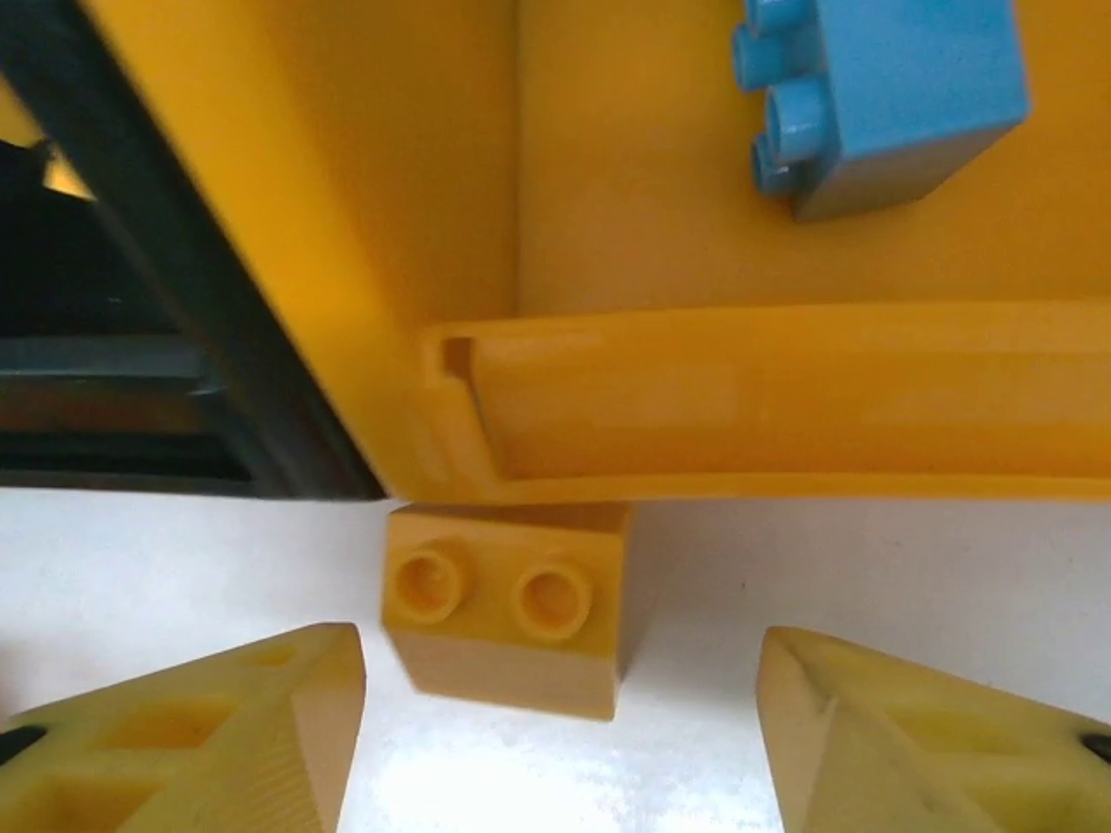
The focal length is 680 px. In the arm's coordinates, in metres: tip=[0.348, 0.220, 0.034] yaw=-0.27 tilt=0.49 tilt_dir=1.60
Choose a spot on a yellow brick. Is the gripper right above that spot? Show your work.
Yellow brick: pixel (512, 608)
Spot straight below the gripper: (562, 660)
Error right in the picture ≈ -0.005 m
Error up in the picture ≈ 0.010 m
Picture right, in the arm's axes = (cos(yaw), sin(yaw)) = (cos(-0.27), sin(-0.27)) = (0.964, -0.267)
Picture up, in the arm's axes = (-sin(yaw), cos(yaw)) = (0.267, 0.964)
Move = error right * picture right + error up * picture up = -0.005 * (0.964, -0.267) + 0.010 * (0.267, 0.964) = (-0.002, 0.011) m
New position = tip + move = (0.348, 0.220) + (-0.002, 0.011) = (0.346, 0.231) m
Length of the move = sqrt((-0.002)^2 + 0.011^2) = 0.011 m
Lined up (within 0.02 m)? 0.011 < 0.02, so yes
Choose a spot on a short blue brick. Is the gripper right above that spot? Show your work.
Short blue brick: pixel (886, 98)
Spot straight below the gripper: (562, 660)
Error right in the picture ≈ 0.037 m
Error up in the picture ≈ 0.067 m
Picture right, in the arm's axes = (cos(yaw), sin(yaw)) = (cos(-0.27), sin(-0.27)) = (0.964, -0.267)
Picture up, in the arm's axes = (-sin(yaw), cos(yaw)) = (0.267, 0.964)
Move = error right * picture right + error up * picture up = 0.037 * (0.964, -0.267) + 0.067 * (0.267, 0.964) = (0.054, 0.055) m
New position = tip + move = (0.348, 0.220) + (0.054, 0.055) = (0.402, 0.275) m
Length of the move = sqrt(0.054^2 + 0.055^2) = 0.077 m
Lined up (within 0.02 m)? 0.077 >= 0.02, so no
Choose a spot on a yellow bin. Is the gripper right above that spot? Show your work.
Yellow bin: pixel (729, 398)
Spot straight below the gripper: (562, 660)
Error right in the picture ≈ 0.020 m
Error up in the picture ≈ 0.036 m
Picture right, in the arm's axes = (cos(yaw), sin(yaw)) = (cos(-0.27), sin(-0.27)) = (0.964, -0.267)
Picture up, in the arm's axes = (-sin(yaw), cos(yaw)) = (0.267, 0.964)
Move = error right * picture right + error up * picture up = 0.020 * (0.964, -0.267) + 0.036 * (0.267, 0.964) = (0.029, 0.029) m
New position = tip + move = (0.348, 0.220) + (0.029, 0.029) = (0.377, 0.249) m
Length of the move = sqrt(0.029^2 + 0.029^2) = 0.041 m
Lined up (within 0.02 m)? 0.041 >= 0.02, so no
